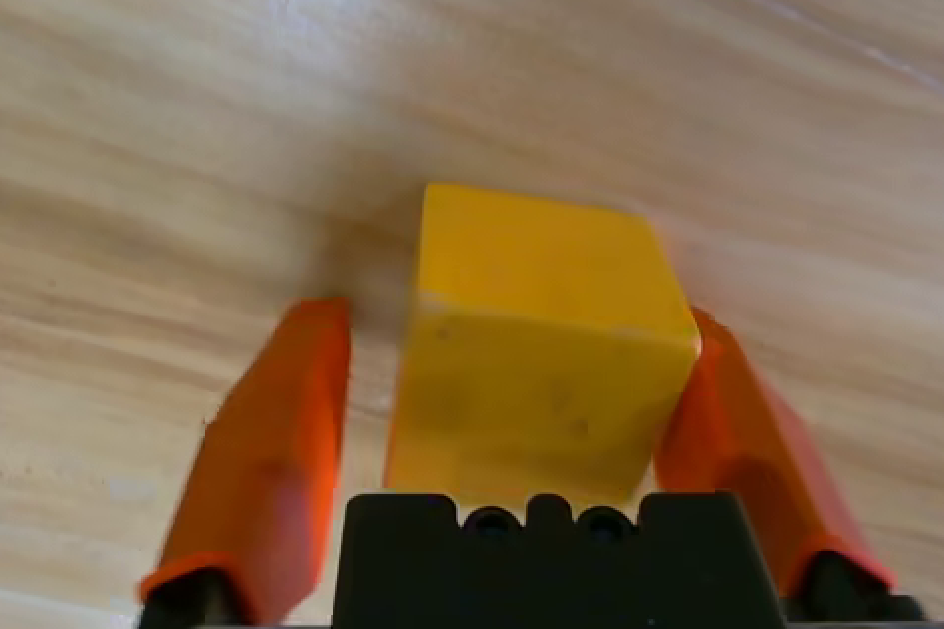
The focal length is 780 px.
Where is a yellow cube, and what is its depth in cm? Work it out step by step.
Pixel: (550, 353)
Edges: (407, 335), (685, 376)
Size in the image = √((685 − 407)² + (376 − 335)²) = 281 px
Physical size ≈ 4.0 cm
Depth = focal length × physical size ÷ size in the image = 780 × 4.0 ÷ 281 = 11.1 cm
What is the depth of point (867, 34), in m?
0.122
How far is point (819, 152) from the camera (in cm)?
13.3
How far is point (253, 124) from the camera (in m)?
0.131
